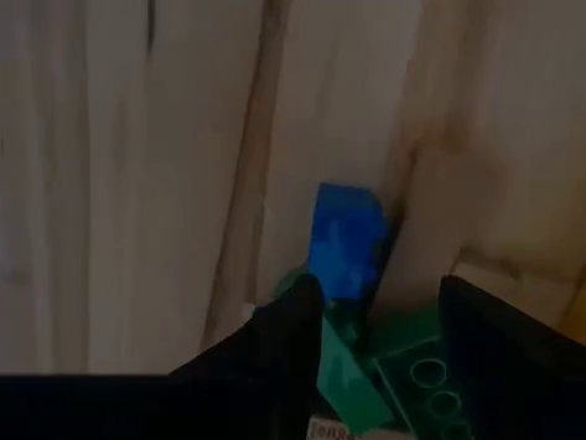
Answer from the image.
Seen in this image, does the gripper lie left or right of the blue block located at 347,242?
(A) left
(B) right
(B)
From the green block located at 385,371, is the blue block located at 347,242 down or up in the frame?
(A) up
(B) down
(A)
